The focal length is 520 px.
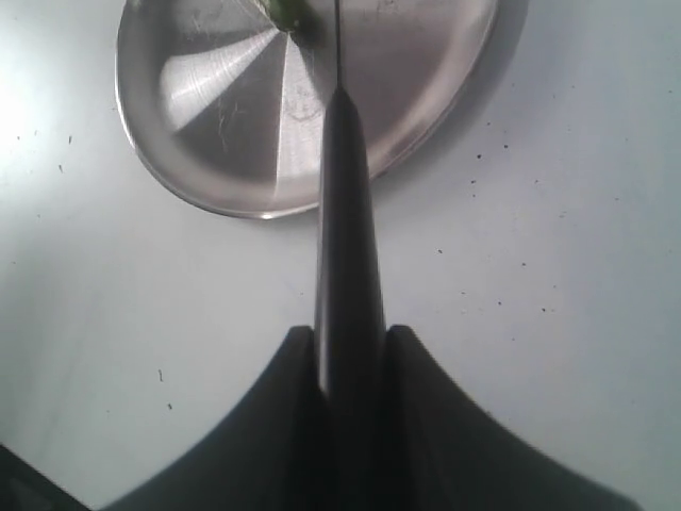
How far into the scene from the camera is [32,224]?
0.397 meters

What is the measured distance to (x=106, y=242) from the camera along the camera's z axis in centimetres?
36.4

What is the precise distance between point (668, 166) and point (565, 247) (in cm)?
5.7

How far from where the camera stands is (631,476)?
218 millimetres

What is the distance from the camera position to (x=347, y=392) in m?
0.098

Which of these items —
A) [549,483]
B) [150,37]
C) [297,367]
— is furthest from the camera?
[150,37]

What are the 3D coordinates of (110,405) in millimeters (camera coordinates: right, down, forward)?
(-144, 108, 332)

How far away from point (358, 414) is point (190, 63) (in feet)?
1.069

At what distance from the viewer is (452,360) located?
0.256 meters

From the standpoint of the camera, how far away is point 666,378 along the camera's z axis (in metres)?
0.221

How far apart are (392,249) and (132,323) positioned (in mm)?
179

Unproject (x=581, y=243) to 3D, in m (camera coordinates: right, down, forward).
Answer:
(0.112, 0.005, 0.245)

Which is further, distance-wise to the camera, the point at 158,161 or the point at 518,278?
the point at 158,161

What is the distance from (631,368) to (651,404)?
0.015 metres

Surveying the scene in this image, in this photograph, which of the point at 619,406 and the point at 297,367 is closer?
the point at 297,367

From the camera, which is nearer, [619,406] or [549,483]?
[549,483]

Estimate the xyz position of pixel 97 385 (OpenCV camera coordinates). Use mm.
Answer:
(-155, 98, 339)

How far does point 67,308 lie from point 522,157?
0.310 m

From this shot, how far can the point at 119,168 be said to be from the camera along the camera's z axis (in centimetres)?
37.5

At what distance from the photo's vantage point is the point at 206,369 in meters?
0.310

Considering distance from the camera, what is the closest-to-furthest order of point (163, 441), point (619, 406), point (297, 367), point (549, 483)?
point (549, 483) < point (297, 367) < point (619, 406) < point (163, 441)

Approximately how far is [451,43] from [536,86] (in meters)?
0.053

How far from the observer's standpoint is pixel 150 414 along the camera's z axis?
31.9 cm
